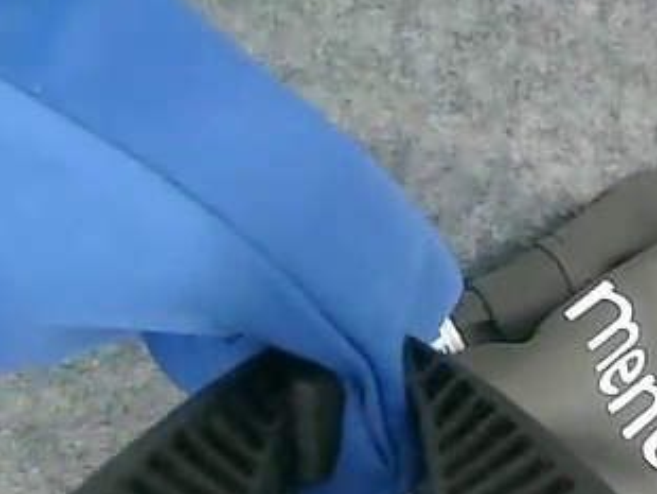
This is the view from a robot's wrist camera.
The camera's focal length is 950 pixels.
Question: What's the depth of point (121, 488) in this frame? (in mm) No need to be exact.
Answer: 100 millimeters

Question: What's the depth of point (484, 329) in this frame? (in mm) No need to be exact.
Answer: 221 millimeters

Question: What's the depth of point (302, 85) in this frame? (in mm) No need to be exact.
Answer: 206 millimeters

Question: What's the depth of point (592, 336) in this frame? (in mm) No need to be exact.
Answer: 216 millimeters

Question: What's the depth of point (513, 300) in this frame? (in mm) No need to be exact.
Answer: 218 millimeters

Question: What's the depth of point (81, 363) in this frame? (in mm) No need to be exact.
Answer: 218 millimeters

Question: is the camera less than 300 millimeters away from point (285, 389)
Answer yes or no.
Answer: yes

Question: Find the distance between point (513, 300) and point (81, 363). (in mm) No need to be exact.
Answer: 97 millimeters

